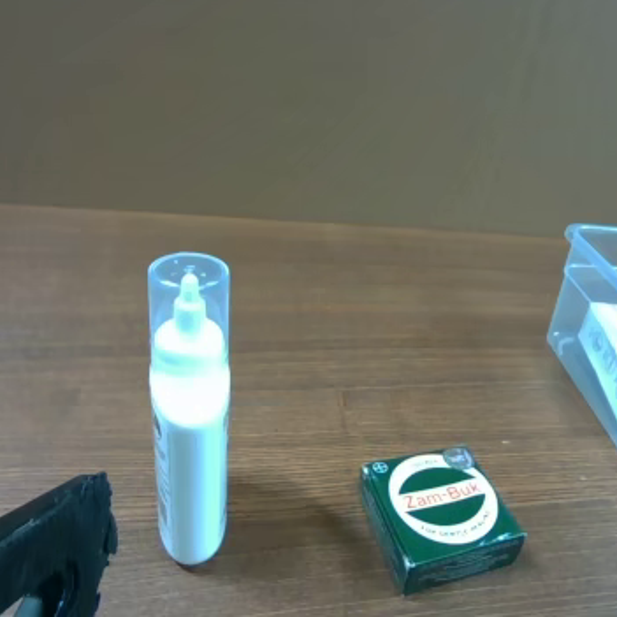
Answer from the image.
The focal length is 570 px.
> Suppose the photo fades out column by column, beginning on the right. Is the white calamine lotion bottle at [188, 276] gone before the middle of the picture?
no
> If the photo were flipped horizontally, which side would the green Zam-Buk box at [450, 537] be on, left or right?
left
